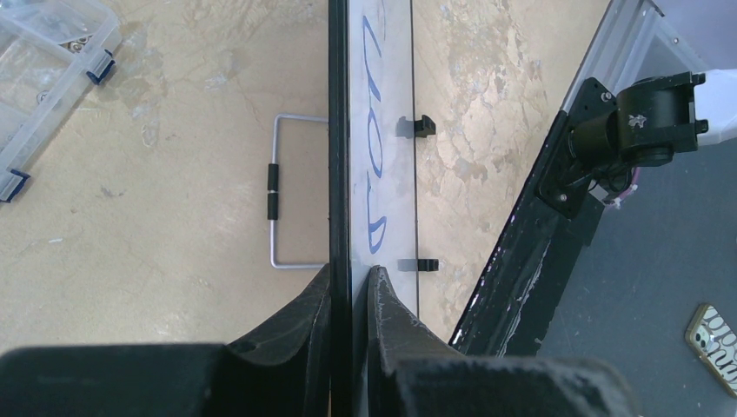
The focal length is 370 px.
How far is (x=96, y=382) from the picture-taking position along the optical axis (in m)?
0.03

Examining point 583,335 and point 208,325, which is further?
point 583,335

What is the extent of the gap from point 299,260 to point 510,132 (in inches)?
12.10

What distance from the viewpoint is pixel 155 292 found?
323mm

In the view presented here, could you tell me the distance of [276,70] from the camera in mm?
374

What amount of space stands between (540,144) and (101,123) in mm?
486

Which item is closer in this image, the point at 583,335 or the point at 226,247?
the point at 226,247

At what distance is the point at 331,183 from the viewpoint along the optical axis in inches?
4.28

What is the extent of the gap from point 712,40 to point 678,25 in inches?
2.32

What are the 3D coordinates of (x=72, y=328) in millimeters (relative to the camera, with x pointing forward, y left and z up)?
(301, 247, -96)

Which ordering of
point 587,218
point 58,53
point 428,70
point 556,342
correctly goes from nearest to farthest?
point 58,53 < point 428,70 < point 556,342 < point 587,218

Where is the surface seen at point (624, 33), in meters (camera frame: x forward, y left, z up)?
(0.559, -0.379, 0.270)

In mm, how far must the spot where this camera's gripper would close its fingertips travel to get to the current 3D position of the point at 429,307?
289

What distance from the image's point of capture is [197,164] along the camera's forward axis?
1.124 feet

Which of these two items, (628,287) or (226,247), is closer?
(226,247)

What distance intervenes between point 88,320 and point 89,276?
3.6 centimetres

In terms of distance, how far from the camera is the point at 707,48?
1.990 feet

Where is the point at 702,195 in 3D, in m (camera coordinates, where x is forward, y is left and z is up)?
(0.590, -0.525, 0.027)

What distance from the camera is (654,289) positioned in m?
0.54

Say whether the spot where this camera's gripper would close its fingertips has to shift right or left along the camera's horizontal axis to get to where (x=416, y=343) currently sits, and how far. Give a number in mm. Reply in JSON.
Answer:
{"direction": "right", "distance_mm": 17}

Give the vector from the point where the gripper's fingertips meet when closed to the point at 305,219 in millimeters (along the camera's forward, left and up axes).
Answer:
(225, 61, 17)

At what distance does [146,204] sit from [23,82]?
13.3 centimetres

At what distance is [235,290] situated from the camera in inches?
13.62

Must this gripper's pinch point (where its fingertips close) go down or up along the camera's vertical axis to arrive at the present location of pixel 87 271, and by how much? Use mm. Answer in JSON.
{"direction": "down", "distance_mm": 25}

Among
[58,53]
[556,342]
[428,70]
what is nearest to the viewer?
[58,53]

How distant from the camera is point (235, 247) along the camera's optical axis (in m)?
0.35

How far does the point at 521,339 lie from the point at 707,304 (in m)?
0.36
